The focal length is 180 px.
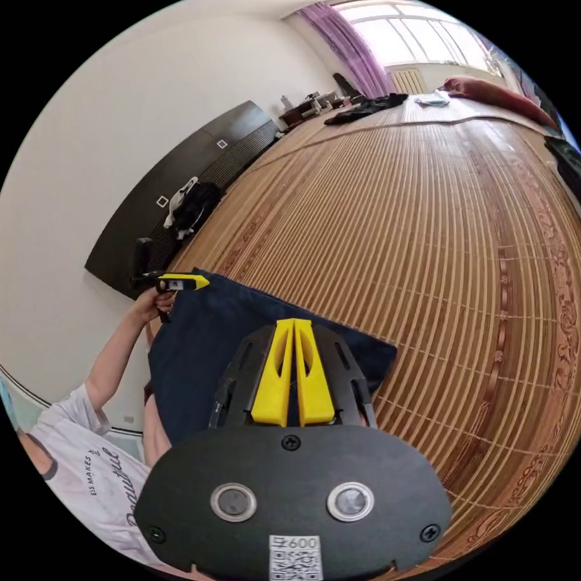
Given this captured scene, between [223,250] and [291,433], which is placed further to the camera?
[223,250]

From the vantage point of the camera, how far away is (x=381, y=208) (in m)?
0.27

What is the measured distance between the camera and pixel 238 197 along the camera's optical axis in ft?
2.75

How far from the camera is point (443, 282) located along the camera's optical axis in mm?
159

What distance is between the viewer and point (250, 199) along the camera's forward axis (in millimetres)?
697

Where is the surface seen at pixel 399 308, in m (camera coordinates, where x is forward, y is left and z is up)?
(0.180, -0.125, -0.019)

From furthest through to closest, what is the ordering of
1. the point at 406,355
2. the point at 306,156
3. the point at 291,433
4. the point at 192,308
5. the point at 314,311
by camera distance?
1. the point at 306,156
2. the point at 192,308
3. the point at 314,311
4. the point at 406,355
5. the point at 291,433

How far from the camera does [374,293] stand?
0.684 ft

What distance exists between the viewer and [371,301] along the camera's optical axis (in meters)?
0.21

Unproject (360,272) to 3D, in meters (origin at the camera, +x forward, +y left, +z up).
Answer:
(0.235, -0.098, 0.025)

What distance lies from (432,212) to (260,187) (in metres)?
0.71

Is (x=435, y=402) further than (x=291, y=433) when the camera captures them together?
Yes

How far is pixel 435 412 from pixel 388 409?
48 mm

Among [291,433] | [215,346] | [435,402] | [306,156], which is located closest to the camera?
[291,433]

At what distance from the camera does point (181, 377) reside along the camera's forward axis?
0.36 metres

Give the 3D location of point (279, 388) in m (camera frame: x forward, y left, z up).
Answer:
(0.066, 0.005, -0.040)

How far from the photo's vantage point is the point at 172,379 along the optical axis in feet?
1.25

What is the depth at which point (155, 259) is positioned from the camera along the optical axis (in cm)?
122.1

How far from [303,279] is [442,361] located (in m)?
0.23

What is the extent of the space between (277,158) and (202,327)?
3.293 feet

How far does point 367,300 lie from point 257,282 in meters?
0.23

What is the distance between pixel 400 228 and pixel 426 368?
0.20m

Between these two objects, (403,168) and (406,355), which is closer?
(406,355)
